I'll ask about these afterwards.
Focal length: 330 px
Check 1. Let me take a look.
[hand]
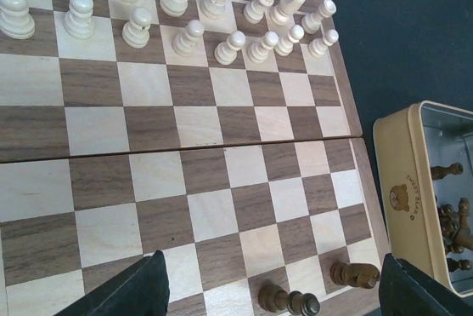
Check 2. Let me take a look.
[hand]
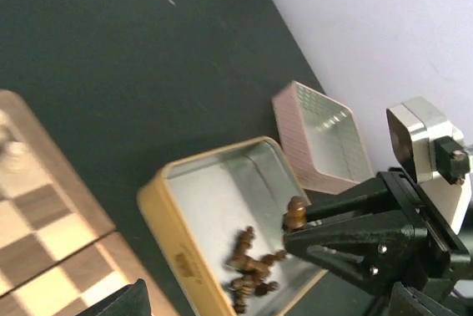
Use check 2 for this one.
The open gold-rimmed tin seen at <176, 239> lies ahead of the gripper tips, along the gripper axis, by 183 mm.
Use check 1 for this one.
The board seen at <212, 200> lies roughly 128 mm from the fingertips.
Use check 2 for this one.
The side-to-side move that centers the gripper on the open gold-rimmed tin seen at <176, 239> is 89 mm to the left.
